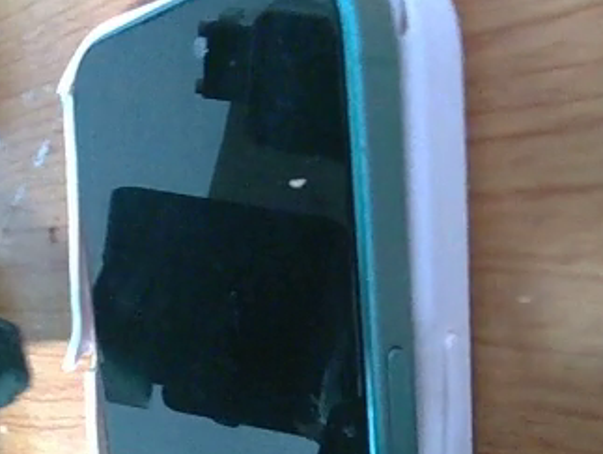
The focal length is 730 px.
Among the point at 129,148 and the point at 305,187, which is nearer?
the point at 305,187

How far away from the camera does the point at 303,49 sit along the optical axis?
0.090 meters

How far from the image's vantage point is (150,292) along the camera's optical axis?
11.6 cm

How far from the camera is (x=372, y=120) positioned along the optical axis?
0.276 feet

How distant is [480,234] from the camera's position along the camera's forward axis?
3.69 inches

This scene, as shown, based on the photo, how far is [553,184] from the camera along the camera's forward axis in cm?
8.7

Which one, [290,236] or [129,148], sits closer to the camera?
[290,236]

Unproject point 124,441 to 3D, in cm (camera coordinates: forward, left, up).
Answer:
(12.6, 3.1, -3.8)

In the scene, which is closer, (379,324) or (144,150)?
(379,324)

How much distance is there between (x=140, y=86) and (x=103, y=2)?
0.037 m

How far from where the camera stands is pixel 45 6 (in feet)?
0.506

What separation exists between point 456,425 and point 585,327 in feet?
0.064

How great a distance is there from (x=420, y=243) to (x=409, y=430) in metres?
0.023

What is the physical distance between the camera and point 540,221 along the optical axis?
0.089 m

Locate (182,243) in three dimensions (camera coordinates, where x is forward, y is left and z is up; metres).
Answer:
(0.109, 0.018, -0.003)

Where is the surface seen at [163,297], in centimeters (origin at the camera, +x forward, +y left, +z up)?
(11.4, 2.2, -1.1)

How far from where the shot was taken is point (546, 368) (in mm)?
89

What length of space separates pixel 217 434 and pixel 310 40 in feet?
0.190

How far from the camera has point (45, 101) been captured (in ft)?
0.517

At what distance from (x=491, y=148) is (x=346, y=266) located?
0.077 ft

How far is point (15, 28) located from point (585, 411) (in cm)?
14.0
